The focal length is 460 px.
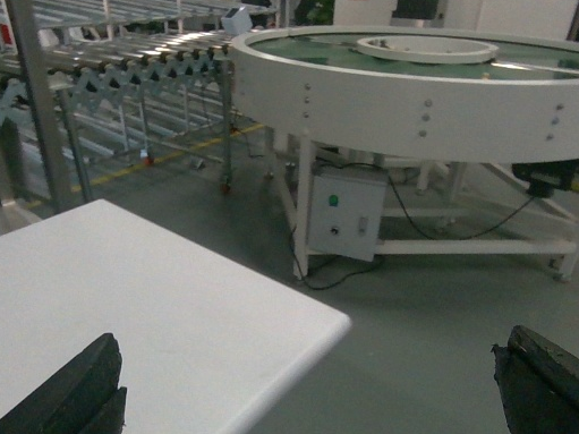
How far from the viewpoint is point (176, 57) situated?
7.056ft

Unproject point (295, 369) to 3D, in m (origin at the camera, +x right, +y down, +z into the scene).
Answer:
(0.005, 0.148, 0.433)

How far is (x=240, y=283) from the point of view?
556mm

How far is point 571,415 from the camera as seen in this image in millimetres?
81

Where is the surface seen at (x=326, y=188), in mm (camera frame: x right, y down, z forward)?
(132, -99, 1647)

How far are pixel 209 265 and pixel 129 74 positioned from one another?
1.604 meters

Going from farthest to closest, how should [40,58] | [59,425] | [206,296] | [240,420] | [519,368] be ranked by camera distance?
[40,58] → [206,296] → [240,420] → [519,368] → [59,425]

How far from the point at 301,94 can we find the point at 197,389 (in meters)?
1.286

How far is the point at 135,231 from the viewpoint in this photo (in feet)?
2.191

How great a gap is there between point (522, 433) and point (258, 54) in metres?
1.730

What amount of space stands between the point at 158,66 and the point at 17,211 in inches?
40.80

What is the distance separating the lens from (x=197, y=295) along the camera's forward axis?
1.756 feet

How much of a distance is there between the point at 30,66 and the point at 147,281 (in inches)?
24.57

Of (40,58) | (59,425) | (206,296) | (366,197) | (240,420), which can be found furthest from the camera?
(366,197)

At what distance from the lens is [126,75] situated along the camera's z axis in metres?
1.920

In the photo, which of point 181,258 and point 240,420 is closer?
point 240,420

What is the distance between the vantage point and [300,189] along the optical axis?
1.683 m

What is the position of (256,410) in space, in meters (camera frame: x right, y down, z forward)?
(-0.029, 0.171, 0.391)

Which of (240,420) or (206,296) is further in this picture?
(206,296)

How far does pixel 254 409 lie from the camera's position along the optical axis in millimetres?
390

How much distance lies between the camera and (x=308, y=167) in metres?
1.627

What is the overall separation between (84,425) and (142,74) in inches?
83.25

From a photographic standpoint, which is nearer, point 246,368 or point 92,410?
point 92,410
